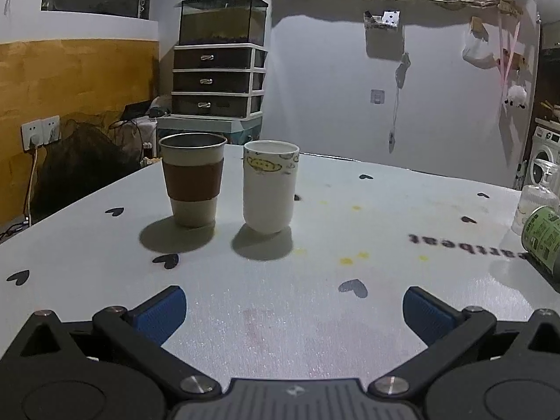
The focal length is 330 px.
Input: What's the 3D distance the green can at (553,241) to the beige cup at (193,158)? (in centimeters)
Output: 42.6 centimeters.
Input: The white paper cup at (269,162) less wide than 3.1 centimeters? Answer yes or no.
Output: No.
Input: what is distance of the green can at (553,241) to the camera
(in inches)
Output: 11.8 inches.
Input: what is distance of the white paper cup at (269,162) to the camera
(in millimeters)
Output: 332 millimeters.
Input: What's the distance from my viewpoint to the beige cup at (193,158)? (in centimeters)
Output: 33.6 centimeters.
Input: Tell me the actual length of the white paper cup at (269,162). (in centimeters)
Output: 10.7 centimeters.
